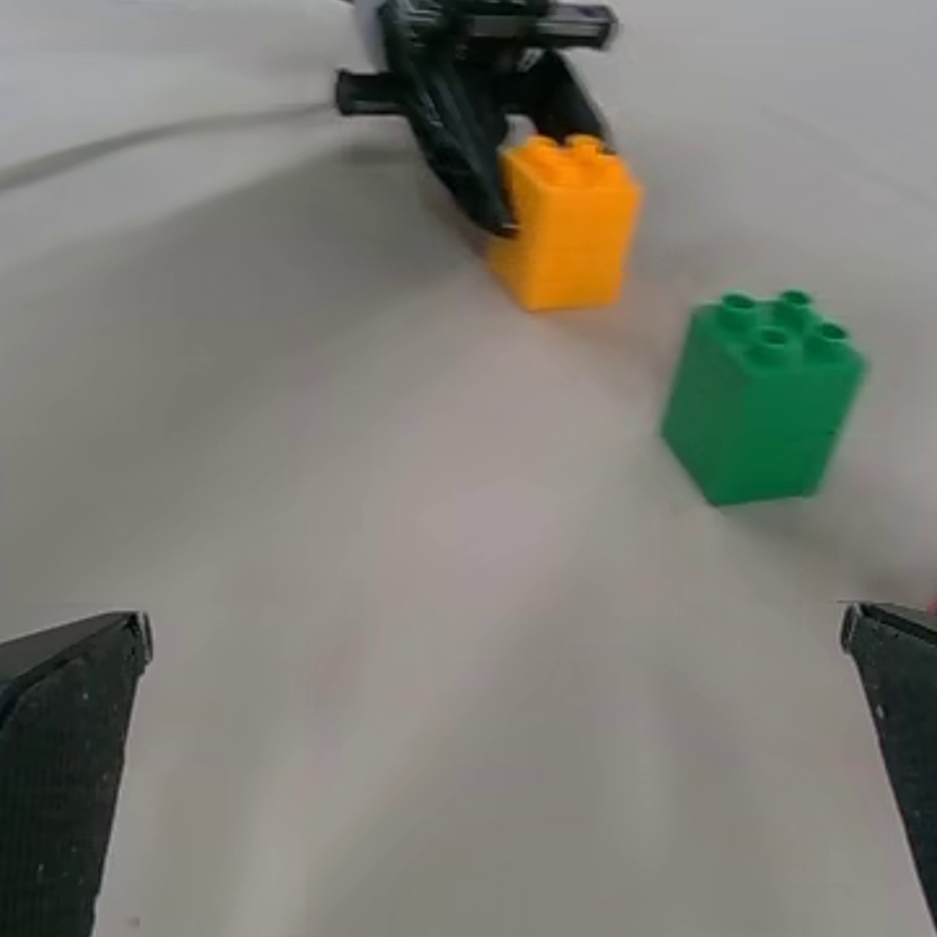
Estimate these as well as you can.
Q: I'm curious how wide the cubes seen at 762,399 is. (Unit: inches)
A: 1.6 inches.
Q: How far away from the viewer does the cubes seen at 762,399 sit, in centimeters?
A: 22.4 centimeters.
